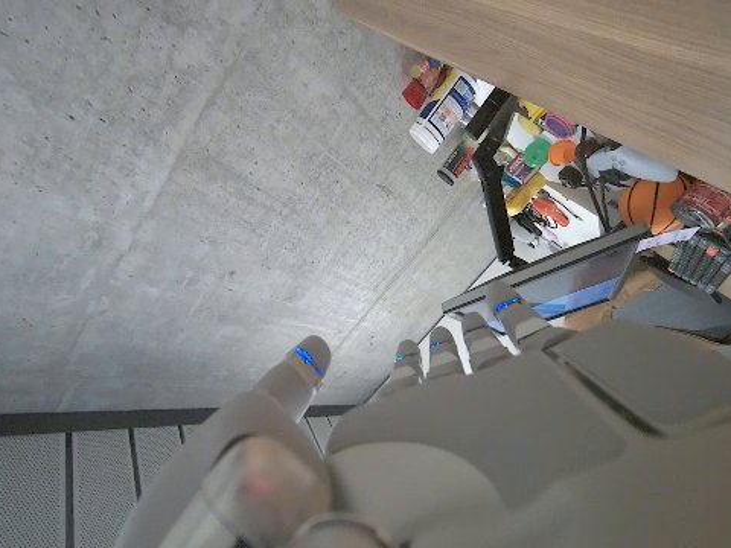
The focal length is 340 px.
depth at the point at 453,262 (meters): 2.1
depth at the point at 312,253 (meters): 1.4
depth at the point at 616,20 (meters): 0.3
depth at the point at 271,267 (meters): 1.3
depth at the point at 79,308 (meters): 1.0
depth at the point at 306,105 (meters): 1.0
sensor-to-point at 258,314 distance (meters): 1.4
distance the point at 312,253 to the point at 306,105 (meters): 0.5
